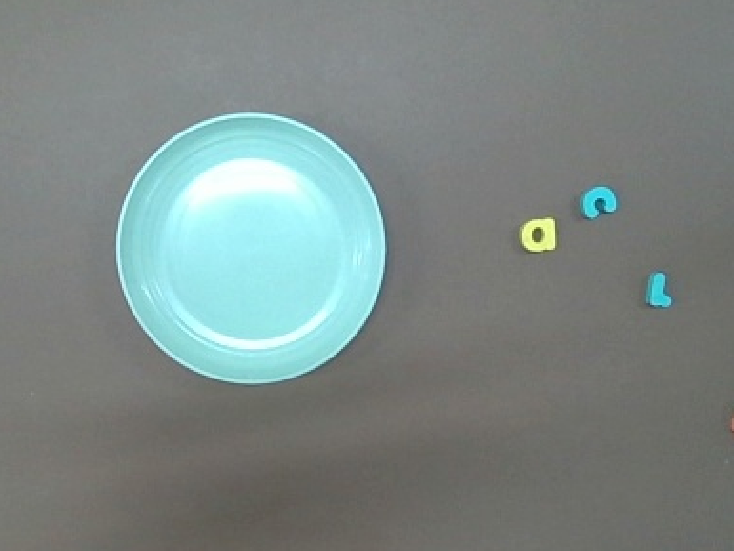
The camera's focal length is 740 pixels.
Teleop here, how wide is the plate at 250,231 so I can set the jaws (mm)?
~196 millimetres
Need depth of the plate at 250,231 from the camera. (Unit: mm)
~560 millimetres
